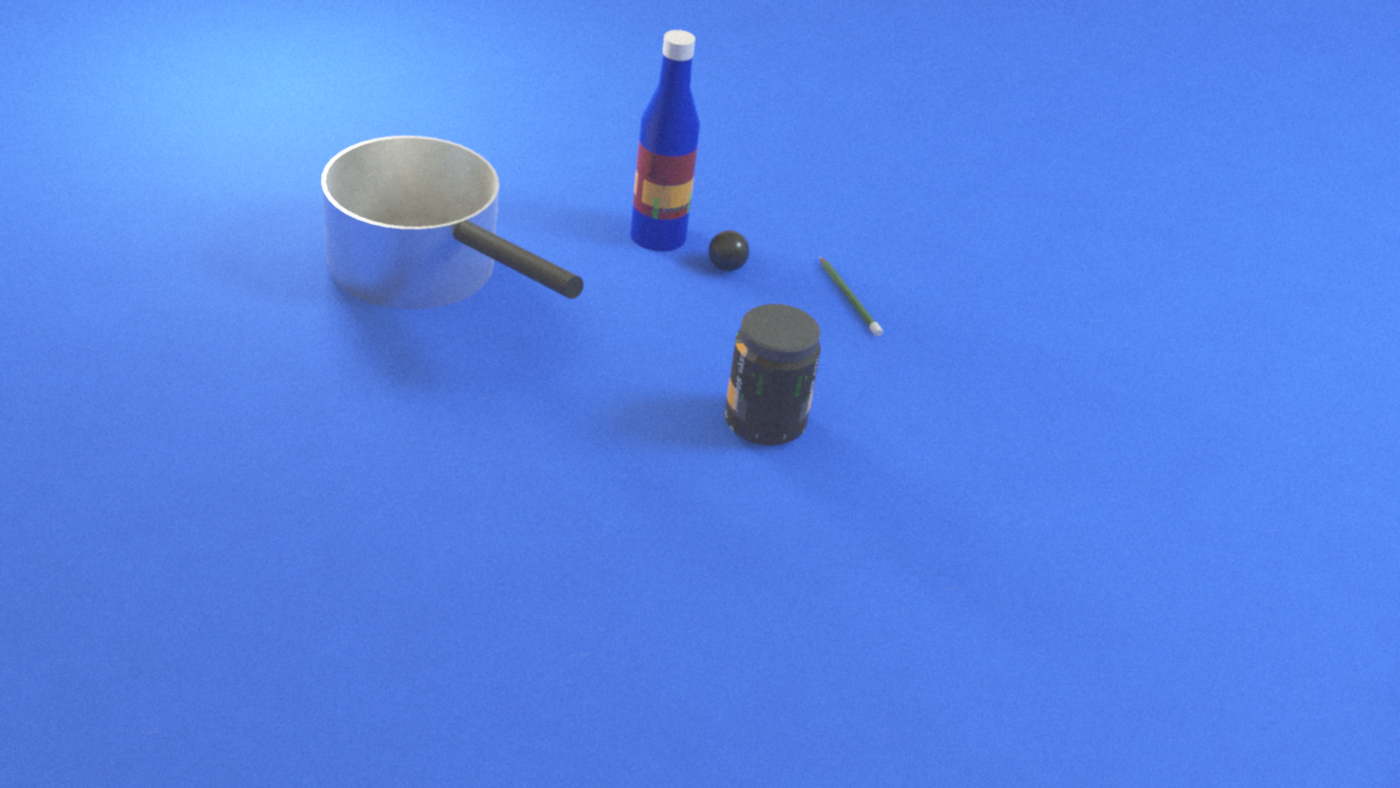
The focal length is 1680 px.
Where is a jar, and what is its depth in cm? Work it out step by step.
Location: (773, 374)
Edge pixels: (763, 444), (784, 304)
Size in pixels = √((784 - 763)² + (444 - 304)²) = 142 px
True size ≈ 12.7 cm
Depth = focal length · true size / size in pixels = 1680 · 12.7 / 142 = 150.3 cm
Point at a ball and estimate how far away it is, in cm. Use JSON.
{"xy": [729, 250], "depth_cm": 170.8}
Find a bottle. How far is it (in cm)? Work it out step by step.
Location: (667, 152)
Edge pixels: (639, 137), (697, 144)
Size in pixels = √((697 - 639)² + (144 - 137)²) = 58 px
True size ≈ 5.9 cm
Depth = focal length · true size / size in pixels = 1680 · 5.9 / 58 = 170.9 cm
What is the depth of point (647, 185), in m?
1.709
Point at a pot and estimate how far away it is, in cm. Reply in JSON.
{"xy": [420, 198], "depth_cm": 173.9}
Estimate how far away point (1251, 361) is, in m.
1.711
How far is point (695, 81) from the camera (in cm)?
205.3
